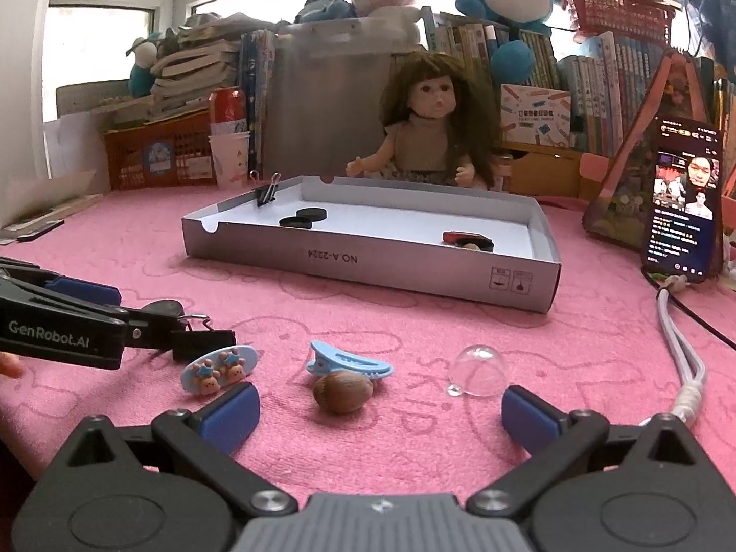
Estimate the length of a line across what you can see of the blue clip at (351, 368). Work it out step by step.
Actual size ≈ 3.1 cm
Endpoints: (315, 357), (380, 378)
Apparent size = √((380 - 315)² + (378 - 357)²) = 68 px
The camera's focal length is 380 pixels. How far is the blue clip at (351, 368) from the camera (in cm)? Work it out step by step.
Depth = focal length × actual size / apparent size = 380 × 3.1 / 68 = 17.3 cm
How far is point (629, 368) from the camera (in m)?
0.18
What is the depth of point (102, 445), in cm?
6.6
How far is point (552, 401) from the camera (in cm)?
16.3
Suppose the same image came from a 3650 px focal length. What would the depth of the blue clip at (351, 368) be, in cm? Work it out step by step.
Depth = focal length × actual size / apparent size = 3650 × 3.1 / 68 = 166.4 cm
